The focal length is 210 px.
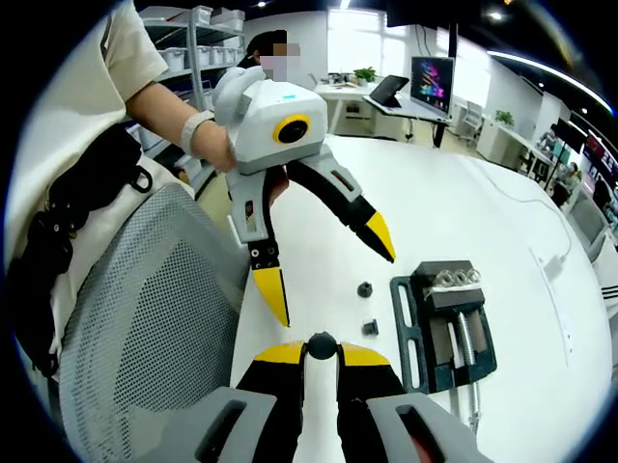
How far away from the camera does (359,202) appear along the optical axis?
0.18 m

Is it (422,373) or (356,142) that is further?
(356,142)

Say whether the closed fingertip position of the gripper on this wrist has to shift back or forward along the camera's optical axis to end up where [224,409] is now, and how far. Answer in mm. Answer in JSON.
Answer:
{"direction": "back", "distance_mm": 82}

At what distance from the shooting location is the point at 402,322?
8.20 inches

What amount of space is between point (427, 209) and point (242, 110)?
0.35m

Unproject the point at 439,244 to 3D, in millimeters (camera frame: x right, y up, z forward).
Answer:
(195, 2, 289)

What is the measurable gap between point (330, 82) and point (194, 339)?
3452mm

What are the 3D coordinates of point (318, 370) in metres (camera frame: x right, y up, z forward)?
(0.000, -0.128, 0.182)

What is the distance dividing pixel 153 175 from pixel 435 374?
1.217 ft

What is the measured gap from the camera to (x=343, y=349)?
0.10 m

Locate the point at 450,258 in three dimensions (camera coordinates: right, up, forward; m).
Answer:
(0.205, -0.019, 0.271)

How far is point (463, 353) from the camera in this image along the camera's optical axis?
153mm

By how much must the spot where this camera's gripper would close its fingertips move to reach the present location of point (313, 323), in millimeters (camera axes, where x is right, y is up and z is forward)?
(-10, -25, 91)

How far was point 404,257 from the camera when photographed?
0.901 ft

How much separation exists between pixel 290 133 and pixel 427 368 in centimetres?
25.0

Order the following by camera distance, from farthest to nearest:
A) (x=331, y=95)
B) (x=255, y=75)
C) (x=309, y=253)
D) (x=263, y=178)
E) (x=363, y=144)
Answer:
1. (x=331, y=95)
2. (x=363, y=144)
3. (x=309, y=253)
4. (x=263, y=178)
5. (x=255, y=75)

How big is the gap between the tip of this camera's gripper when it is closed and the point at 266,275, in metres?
0.06

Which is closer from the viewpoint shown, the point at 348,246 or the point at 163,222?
the point at 163,222

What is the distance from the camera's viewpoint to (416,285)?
22.3 cm

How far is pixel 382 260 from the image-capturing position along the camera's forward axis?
0.27 metres

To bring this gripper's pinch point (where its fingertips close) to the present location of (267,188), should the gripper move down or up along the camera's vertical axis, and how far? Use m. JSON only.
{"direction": "up", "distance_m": 0.111}

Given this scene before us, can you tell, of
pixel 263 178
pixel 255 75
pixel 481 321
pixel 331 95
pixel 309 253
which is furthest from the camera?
pixel 331 95

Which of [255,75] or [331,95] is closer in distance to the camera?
[255,75]

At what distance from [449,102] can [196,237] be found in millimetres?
807

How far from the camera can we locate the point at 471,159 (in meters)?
0.55

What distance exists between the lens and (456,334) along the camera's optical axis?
173 mm

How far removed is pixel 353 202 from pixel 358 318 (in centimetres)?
13.0
